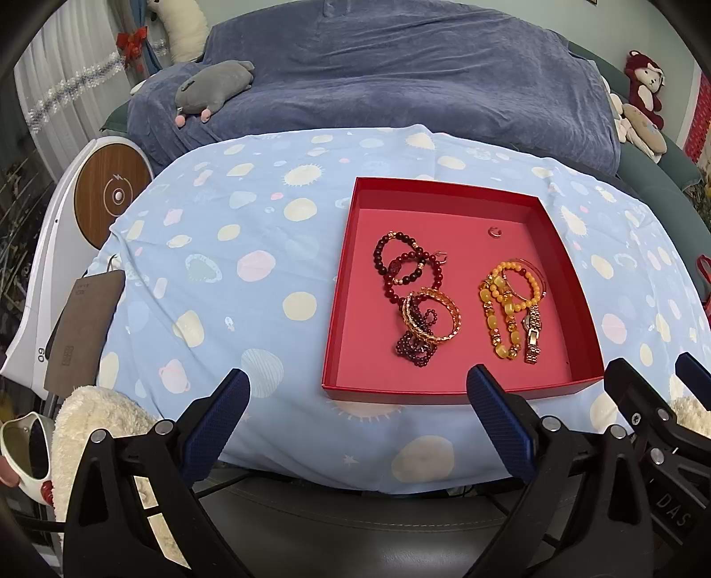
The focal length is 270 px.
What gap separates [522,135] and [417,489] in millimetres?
1113

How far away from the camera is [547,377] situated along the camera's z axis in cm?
20.4

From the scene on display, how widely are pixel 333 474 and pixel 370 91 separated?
3.542ft

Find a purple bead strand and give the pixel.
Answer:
[415,346]

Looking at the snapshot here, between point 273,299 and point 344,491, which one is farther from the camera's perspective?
point 273,299

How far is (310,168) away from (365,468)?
42.2 cm

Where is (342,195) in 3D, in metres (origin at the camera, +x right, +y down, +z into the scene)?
(-0.018, -0.130, 0.366)

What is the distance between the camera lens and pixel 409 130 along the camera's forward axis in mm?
483

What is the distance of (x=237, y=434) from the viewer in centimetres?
19.4

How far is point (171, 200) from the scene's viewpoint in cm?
40.6

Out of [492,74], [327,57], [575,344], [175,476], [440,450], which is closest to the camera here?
[175,476]

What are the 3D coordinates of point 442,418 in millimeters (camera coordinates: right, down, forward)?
(70, 105, 197)

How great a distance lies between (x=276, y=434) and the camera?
0.638ft

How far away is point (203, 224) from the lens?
13.87 inches

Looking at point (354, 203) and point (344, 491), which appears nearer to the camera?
point (344, 491)

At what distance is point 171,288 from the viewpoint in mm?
284

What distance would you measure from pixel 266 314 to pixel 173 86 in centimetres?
128.6

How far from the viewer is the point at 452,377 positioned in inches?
8.51
